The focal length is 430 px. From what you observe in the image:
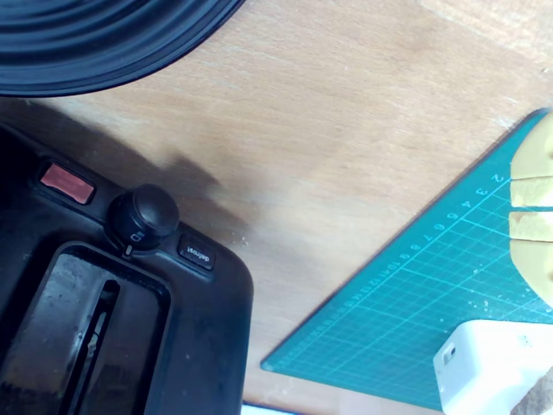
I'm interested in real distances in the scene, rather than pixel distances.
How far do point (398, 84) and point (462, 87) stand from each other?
3.5cm

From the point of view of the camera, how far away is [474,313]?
407 mm

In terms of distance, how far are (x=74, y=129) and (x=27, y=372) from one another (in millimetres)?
157

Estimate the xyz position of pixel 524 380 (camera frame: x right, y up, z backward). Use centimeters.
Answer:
(21.8, -15.2, -38.1)

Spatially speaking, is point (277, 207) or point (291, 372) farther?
point (291, 372)

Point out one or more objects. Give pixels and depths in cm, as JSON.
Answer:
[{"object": "bread", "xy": [546, 393], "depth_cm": 35.7}]

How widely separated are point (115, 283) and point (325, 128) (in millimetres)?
152

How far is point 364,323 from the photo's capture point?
43.7 centimetres

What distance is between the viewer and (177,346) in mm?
242

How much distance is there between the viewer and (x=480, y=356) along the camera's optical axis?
39.3cm

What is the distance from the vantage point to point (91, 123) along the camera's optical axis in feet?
0.908

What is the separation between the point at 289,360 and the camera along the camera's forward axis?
0.515 meters

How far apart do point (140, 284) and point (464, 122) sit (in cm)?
21.0

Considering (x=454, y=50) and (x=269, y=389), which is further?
(x=269, y=389)

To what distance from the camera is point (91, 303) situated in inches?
8.62

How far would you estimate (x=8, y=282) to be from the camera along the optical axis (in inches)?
7.70

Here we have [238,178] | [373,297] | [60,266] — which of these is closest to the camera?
[60,266]

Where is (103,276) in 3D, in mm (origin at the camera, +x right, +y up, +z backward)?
(-92, -37, -230)
